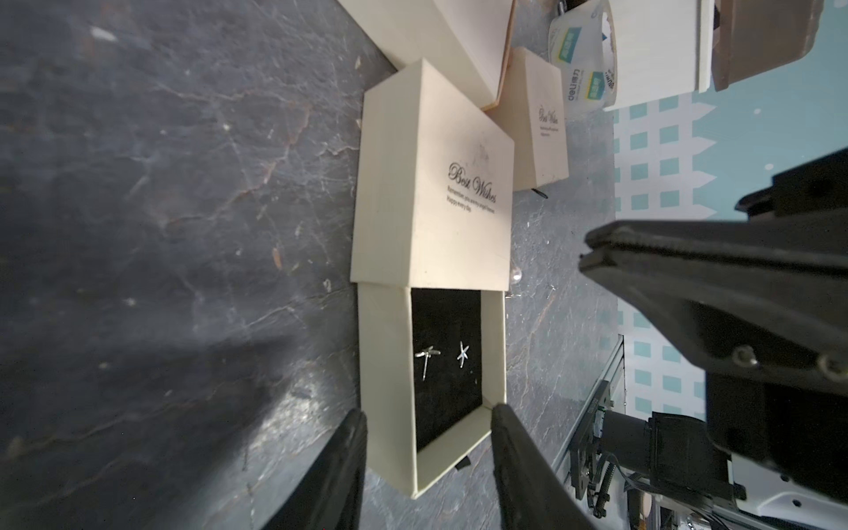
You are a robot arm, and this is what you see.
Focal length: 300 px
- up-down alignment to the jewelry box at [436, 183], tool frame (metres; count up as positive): 0.06
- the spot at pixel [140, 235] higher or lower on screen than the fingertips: higher
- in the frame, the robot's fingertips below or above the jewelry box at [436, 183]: below
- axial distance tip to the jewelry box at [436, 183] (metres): 0.05
